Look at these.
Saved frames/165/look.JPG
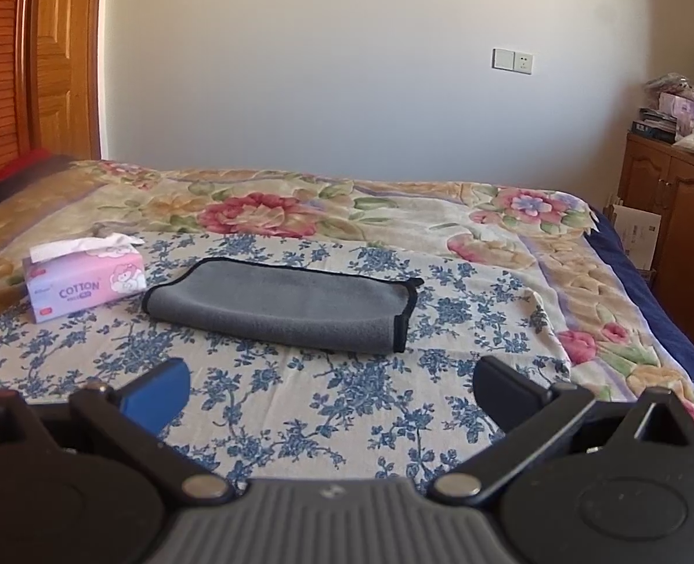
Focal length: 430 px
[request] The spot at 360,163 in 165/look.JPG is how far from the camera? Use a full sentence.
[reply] Along the camera's viewing axis, the spot at 360,163 in 165/look.JPG is 1.735 m out.
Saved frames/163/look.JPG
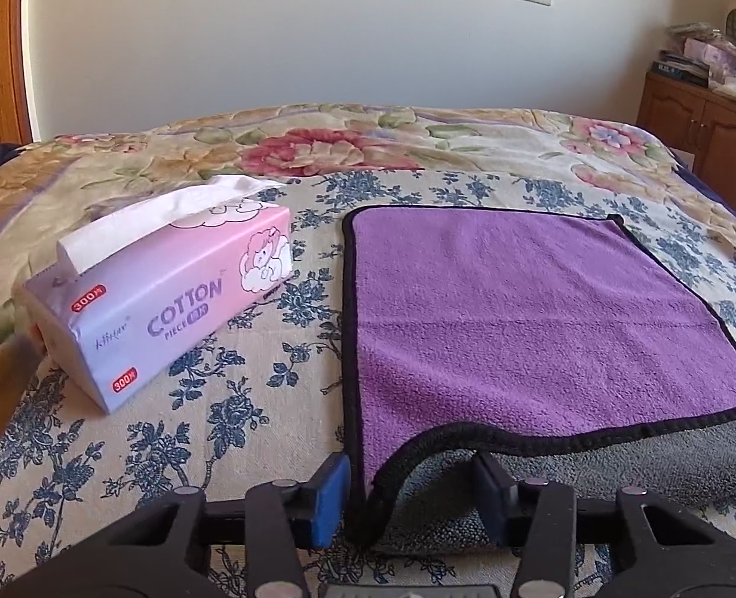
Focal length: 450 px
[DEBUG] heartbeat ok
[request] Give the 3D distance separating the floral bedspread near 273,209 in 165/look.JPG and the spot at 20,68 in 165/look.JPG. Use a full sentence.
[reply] The floral bedspread near 273,209 in 165/look.JPG and the spot at 20,68 in 165/look.JPG are 0.790 m apart.
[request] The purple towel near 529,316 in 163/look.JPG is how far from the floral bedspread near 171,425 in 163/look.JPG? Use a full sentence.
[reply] The vector from the floral bedspread near 171,425 in 163/look.JPG to the purple towel near 529,316 in 163/look.JPG has a length of 0.210 m.
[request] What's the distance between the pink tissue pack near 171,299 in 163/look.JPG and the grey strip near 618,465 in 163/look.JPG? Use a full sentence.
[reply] The pink tissue pack near 171,299 in 163/look.JPG and the grey strip near 618,465 in 163/look.JPG are 0.220 m apart.
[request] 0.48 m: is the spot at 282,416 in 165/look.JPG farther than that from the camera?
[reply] No.
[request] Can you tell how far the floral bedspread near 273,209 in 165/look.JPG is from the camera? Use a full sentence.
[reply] As far as I can tell, the floral bedspread near 273,209 in 165/look.JPG is 0.885 m from the camera.
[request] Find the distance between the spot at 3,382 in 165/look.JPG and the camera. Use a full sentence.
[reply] The camera is separated from the spot at 3,382 in 165/look.JPG by 0.306 m.
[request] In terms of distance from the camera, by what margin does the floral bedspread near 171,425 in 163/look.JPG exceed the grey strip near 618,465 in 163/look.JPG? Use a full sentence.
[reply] With the grey strip near 618,465 in 163/look.JPG set to zero depth, the floral bedspread near 171,425 in 163/look.JPG sits at 0.036 m.
